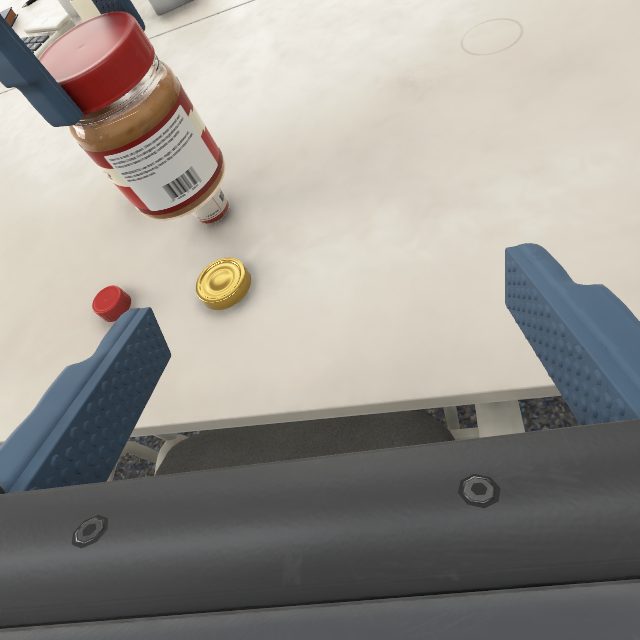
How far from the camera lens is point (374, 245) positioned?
470 millimetres

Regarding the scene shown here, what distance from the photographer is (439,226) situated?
17.96 inches

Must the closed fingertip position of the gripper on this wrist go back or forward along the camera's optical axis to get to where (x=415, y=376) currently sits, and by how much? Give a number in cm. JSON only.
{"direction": "forward", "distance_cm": 23.5}

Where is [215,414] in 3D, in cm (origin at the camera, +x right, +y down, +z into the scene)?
(-9.4, 8.5, 43.0)

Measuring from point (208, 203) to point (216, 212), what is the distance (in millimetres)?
16

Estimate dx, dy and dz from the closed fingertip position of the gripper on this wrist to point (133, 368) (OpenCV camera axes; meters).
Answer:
(-0.056, 0.019, -0.014)

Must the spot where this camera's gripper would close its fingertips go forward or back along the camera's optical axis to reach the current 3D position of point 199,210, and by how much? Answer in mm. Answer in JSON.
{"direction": "forward", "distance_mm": 390}

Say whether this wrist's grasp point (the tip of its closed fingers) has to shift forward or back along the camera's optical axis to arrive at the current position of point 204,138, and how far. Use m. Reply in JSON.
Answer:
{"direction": "forward", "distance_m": 0.180}

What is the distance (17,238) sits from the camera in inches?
27.07

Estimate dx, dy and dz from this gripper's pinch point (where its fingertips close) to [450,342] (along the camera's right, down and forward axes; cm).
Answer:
(10.6, 2.3, 24.0)

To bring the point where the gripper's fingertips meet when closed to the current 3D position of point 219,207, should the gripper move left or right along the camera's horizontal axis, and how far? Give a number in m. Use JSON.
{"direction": "left", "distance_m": 0.118}

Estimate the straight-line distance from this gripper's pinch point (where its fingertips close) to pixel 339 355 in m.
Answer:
0.270

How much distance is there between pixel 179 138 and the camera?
12.26 inches

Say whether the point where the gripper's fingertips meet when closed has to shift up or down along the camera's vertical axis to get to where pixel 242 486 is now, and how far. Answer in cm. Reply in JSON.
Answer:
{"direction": "down", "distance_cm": 2.7}

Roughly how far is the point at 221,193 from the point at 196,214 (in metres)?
0.038

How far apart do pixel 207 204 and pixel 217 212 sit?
0.017 metres

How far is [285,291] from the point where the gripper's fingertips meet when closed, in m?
0.327

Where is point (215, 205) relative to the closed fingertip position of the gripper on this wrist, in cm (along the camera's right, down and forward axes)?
(-12.1, -12.6, 39.2)

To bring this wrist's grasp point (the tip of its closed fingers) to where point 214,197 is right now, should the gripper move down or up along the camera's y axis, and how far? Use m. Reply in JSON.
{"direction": "up", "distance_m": 0.134}

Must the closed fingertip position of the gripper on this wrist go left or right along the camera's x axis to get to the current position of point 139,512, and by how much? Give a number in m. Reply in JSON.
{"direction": "left", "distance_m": 0.026}
